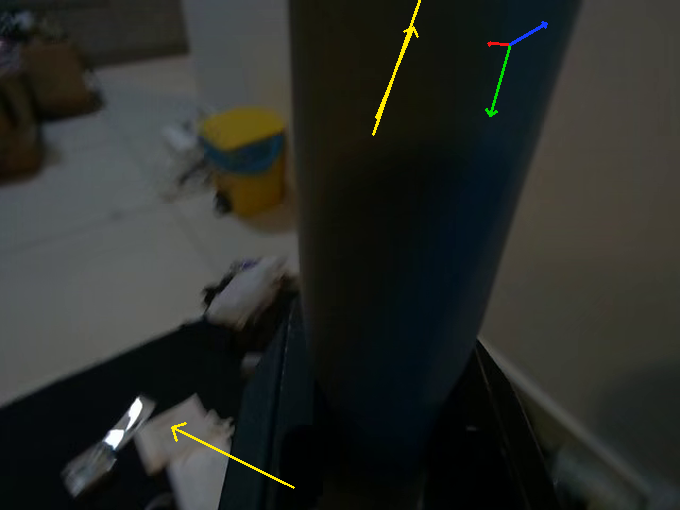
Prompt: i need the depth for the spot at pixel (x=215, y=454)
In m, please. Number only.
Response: 0.737

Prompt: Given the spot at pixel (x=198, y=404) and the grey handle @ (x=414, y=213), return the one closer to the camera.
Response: grey handle @ (x=414, y=213)

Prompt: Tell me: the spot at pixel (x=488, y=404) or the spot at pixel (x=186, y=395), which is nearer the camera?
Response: spot at pixel (x=488, y=404)

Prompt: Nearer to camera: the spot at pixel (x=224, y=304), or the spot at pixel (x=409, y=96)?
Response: spot at pixel (x=409, y=96)

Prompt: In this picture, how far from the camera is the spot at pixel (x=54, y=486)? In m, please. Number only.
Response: 0.700

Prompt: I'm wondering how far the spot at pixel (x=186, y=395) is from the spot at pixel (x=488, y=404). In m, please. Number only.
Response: 0.862

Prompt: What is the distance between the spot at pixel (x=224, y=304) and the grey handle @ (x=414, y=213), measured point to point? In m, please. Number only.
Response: 0.860

